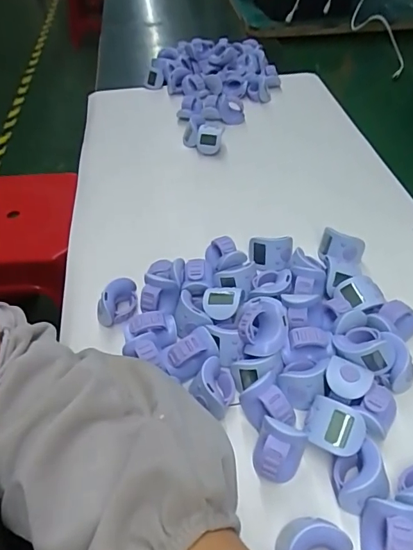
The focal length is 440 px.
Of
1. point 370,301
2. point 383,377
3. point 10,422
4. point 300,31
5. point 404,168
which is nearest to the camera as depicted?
point 10,422

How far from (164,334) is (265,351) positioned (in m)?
0.09

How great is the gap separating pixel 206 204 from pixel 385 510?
0.66 metres

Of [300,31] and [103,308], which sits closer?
[103,308]

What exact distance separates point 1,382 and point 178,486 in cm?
12.7

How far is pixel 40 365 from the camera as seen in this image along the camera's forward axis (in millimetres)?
267

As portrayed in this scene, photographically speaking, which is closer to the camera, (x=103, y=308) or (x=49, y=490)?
(x=49, y=490)

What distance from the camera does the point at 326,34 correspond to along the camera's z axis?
0.82 meters

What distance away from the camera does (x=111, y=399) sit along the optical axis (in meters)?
0.25

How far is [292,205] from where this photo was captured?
2.624 feet

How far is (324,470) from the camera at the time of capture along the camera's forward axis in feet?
0.94

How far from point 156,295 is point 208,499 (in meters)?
0.18

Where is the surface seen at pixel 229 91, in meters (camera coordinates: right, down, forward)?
(0.034, -0.267, 0.643)

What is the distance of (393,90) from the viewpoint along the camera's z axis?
97.5 cm

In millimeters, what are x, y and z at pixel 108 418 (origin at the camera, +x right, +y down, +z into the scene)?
(-56, 81, 250)

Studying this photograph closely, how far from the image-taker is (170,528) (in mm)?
195

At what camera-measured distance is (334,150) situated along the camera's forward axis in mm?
696

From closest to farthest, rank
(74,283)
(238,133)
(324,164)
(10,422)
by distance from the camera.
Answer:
(10,422), (238,133), (324,164), (74,283)

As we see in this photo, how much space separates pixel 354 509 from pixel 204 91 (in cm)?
56.5

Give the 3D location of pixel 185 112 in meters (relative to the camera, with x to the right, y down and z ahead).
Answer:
(-0.028, -0.222, 0.603)

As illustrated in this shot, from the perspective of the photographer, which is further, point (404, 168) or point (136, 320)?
point (404, 168)

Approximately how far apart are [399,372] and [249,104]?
455mm

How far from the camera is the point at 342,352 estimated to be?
31.8 cm
